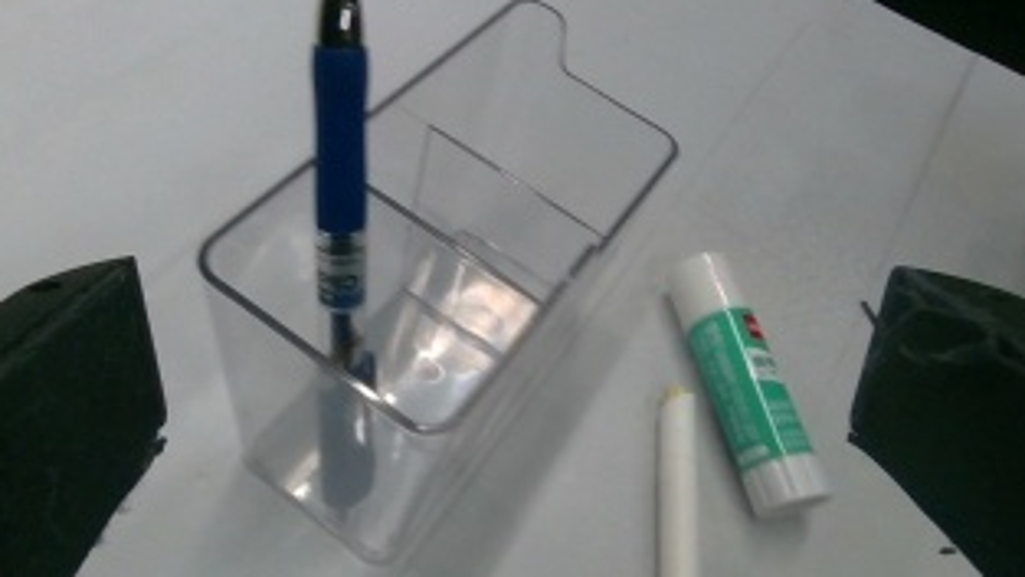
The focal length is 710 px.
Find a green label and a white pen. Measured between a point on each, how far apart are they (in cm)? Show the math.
Green label: at (761, 421), depth ≈ 23.7 cm
White pen: at (676, 496), depth ≈ 23.2 cm
Offset in the image plane ≈ 3.9 cm
Depth offset = 23.7 - 23.2 = 0.5 cm
Total distance = √(offset in the image plane² + depth offset²) = √(3.9² + 0.5²) = 3.9 cm
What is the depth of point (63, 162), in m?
0.27
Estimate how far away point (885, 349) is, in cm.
8.1
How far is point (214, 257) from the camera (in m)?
0.14
